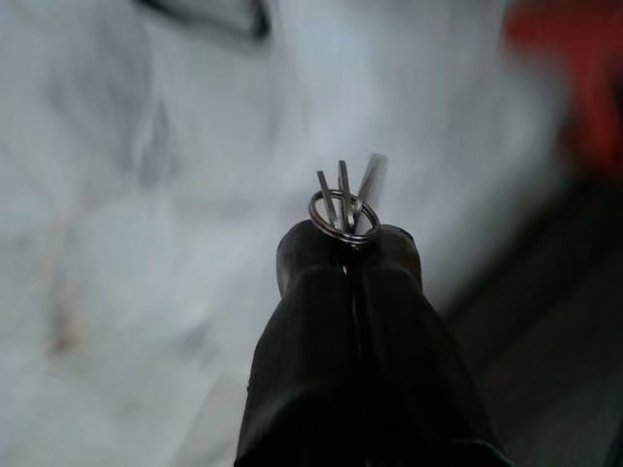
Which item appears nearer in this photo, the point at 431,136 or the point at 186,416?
the point at 431,136

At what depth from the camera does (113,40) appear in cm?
53.1

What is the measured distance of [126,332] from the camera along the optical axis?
0.787m

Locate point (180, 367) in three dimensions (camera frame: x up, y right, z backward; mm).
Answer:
(-278, -282, -837)

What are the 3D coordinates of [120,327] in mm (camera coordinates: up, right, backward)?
(-181, -383, -781)

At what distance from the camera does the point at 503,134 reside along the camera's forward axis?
2.693 ft

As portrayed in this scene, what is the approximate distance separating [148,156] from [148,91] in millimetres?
97

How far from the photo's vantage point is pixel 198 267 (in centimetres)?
76.6

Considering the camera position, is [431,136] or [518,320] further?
[518,320]

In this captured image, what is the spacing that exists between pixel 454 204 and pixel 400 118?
0.228 m

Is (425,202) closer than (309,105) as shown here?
No

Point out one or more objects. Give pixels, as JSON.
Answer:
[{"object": "metal key ring", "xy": [343, 208]}]

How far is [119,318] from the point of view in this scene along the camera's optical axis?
77.5 centimetres

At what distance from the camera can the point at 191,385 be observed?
86.3 centimetres

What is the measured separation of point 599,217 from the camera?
943 millimetres

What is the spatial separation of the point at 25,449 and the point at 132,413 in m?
0.223

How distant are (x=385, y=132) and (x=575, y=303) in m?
0.599

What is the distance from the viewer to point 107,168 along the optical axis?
1.990ft
